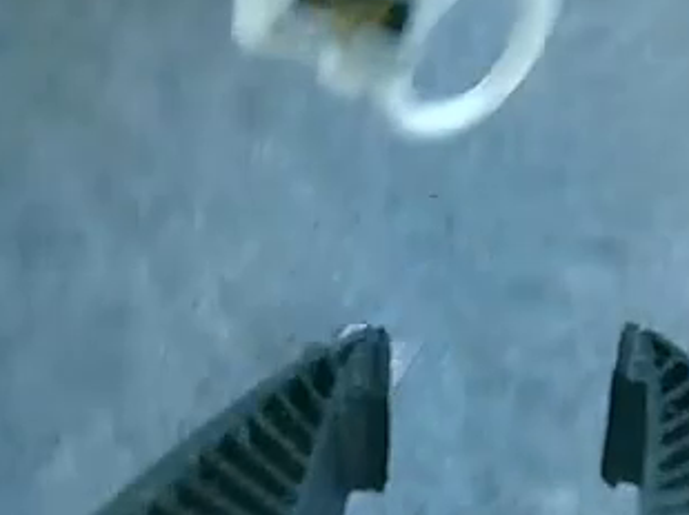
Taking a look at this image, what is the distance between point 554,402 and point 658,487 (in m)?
0.14

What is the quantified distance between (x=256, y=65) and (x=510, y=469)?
5.21 inches

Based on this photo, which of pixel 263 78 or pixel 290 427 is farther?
pixel 263 78

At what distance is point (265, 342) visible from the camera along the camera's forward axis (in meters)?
0.26

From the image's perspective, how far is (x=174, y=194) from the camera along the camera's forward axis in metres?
0.28

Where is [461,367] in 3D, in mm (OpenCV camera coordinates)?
(29, 27, 246)

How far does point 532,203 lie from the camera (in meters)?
0.26

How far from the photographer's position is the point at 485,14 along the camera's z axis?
0.909 ft

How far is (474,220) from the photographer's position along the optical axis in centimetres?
25.8

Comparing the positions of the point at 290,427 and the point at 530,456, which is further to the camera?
the point at 530,456

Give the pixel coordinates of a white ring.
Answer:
(494, 12)

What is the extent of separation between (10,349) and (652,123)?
0.579ft

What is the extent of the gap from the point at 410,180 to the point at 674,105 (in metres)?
0.07

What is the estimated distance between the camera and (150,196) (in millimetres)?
280

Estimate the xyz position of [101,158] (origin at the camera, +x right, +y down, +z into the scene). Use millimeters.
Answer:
(-67, -28, 287)

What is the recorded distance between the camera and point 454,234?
0.26m

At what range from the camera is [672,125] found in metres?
0.25
